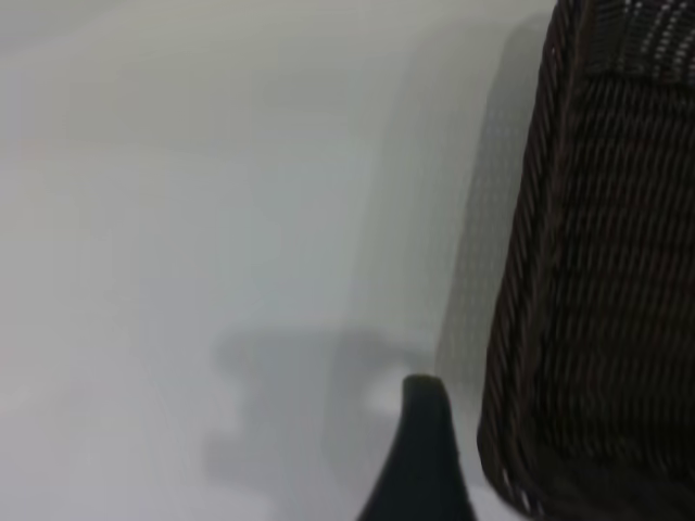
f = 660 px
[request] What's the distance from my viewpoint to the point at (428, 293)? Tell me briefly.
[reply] Looks like 420 millimetres.
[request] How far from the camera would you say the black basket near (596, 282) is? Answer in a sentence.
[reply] It's roughly 408 millimetres from the lens.
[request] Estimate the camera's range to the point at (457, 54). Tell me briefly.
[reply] 455 millimetres or so.
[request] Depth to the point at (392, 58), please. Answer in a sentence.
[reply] The point at (392, 58) sits about 453 millimetres away.
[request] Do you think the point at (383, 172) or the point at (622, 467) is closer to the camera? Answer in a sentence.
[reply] The point at (622, 467) is closer.
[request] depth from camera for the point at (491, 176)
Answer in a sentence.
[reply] I'd estimate 436 millimetres.
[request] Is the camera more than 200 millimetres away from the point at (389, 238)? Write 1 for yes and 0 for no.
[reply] 1
